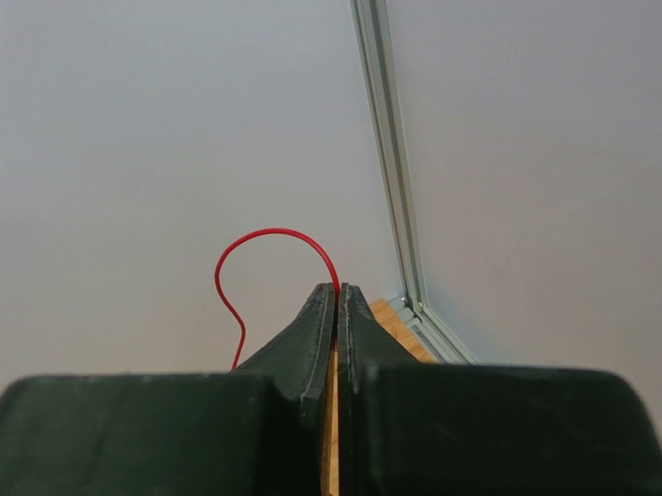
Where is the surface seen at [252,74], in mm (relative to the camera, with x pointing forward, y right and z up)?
(508, -89, 199)

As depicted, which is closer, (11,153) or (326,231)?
(11,153)

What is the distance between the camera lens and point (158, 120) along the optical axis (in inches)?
19.50

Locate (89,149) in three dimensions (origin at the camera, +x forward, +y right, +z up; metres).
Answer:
(0.482, -0.263, 0.108)

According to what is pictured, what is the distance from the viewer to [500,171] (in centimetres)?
44.2

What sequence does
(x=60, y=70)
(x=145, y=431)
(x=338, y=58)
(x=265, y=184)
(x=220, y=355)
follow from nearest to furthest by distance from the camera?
(x=145, y=431) < (x=60, y=70) < (x=338, y=58) < (x=265, y=184) < (x=220, y=355)

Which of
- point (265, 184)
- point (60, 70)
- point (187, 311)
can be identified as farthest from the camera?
point (187, 311)

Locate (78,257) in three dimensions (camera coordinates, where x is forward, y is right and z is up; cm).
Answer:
(54.0, -30.6, -1.2)

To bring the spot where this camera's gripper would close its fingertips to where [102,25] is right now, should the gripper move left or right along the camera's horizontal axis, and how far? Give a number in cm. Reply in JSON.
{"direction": "left", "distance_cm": 22.3}

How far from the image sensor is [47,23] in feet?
1.353

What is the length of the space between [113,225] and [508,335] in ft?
1.686

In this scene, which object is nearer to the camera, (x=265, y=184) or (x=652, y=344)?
(x=652, y=344)

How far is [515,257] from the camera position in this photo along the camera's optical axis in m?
0.485

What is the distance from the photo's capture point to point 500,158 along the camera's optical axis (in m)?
0.434

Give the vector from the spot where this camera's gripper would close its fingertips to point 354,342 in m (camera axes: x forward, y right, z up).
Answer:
(-0.055, 0.004, -0.003)

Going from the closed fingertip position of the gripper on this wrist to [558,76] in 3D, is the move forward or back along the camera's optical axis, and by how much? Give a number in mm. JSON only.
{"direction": "forward", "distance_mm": 181}

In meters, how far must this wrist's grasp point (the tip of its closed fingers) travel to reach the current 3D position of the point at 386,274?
0.639

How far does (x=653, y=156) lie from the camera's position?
0.289 metres

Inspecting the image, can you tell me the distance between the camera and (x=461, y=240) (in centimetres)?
58.3

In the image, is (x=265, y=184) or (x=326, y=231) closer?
(x=265, y=184)

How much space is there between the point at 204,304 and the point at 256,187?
19.7 cm

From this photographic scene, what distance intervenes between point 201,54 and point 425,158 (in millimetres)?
292

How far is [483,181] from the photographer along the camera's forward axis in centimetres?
47.7

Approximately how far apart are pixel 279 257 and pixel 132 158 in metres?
0.248

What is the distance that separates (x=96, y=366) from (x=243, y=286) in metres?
0.235

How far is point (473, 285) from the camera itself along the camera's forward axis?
606 millimetres

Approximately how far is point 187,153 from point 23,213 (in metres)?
0.189
